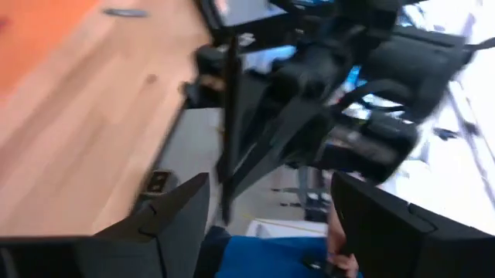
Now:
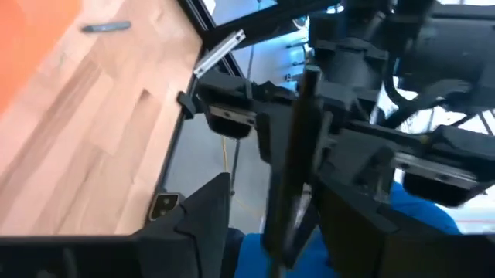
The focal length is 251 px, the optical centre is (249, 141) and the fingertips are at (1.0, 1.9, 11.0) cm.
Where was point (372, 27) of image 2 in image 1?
[350, 34]
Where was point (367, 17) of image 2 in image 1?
[347, 25]
